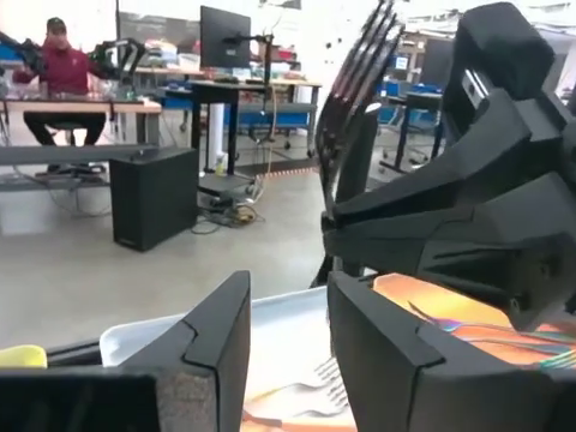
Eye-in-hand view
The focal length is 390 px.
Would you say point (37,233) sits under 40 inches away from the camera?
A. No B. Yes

A. No

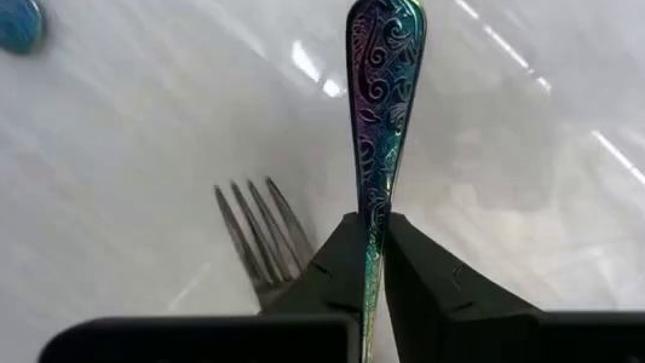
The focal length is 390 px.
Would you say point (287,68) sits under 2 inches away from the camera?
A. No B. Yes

A. No

